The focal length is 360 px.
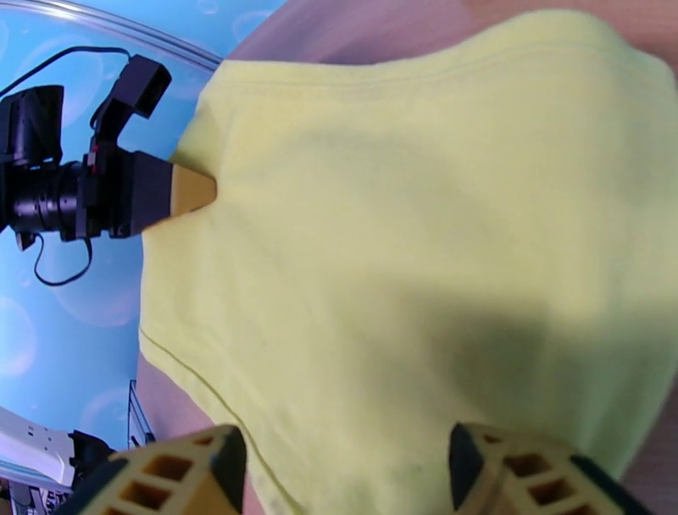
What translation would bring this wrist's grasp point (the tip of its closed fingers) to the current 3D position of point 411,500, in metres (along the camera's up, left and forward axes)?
(-0.050, -0.024, 0.034)

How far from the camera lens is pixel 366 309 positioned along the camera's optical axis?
0.535ft

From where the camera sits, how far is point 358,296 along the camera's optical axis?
0.17 m

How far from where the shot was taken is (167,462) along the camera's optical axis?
2.67 inches

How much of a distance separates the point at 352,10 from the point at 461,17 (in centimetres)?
15.1

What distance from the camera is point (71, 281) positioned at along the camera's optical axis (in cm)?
53.3

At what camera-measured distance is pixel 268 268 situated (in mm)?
216

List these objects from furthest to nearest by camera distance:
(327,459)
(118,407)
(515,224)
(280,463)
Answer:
(118,407) → (280,463) → (327,459) → (515,224)

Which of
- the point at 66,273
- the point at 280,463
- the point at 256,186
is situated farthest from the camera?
the point at 66,273

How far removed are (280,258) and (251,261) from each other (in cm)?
2.7

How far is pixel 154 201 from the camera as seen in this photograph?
21.8cm

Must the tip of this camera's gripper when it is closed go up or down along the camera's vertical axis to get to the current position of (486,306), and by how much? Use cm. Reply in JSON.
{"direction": "up", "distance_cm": 3.4}

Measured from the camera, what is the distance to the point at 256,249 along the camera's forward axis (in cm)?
22.4

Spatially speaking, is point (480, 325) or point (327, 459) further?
point (327, 459)

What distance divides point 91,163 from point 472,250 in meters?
0.24

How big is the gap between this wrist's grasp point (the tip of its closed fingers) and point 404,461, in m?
0.06

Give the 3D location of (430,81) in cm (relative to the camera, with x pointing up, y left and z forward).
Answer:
(9.8, -4.3, 16.7)

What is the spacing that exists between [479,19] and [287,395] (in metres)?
0.25

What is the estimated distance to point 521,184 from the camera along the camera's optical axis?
12.5 cm

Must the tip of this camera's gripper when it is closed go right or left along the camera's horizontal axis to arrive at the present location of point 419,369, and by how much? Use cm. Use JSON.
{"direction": "right", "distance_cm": 2.6}

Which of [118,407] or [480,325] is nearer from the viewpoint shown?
[480,325]

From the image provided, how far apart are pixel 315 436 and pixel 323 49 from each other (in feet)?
1.04

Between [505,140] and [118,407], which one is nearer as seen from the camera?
[505,140]

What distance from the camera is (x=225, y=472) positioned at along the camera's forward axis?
7.3cm

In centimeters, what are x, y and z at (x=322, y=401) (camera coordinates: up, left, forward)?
(-6.9, 1.4, 17.3)

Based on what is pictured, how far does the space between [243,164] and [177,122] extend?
57.2 centimetres

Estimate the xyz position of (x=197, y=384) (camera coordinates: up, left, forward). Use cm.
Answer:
(-9.0, 11.5, 24.3)
